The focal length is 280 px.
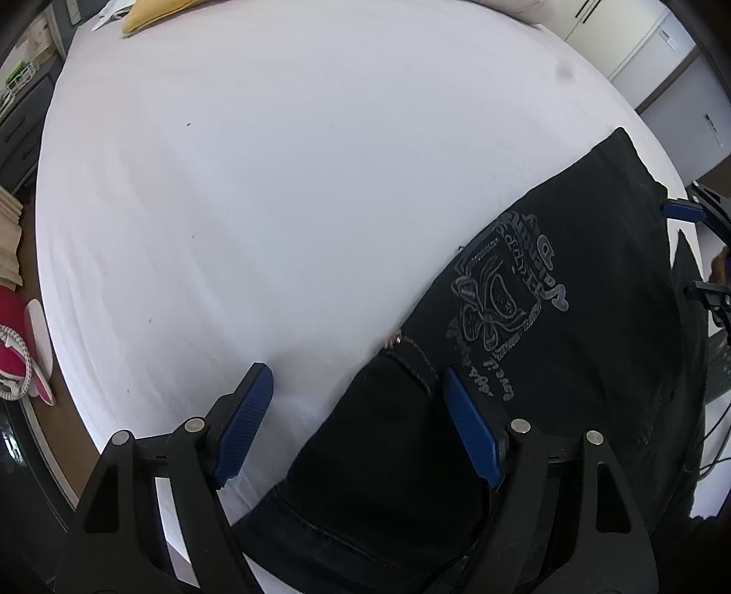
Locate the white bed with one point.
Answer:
(256, 191)

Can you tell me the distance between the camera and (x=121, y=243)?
0.124 m

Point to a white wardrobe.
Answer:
(618, 32)

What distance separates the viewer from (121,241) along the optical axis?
12.5 centimetres
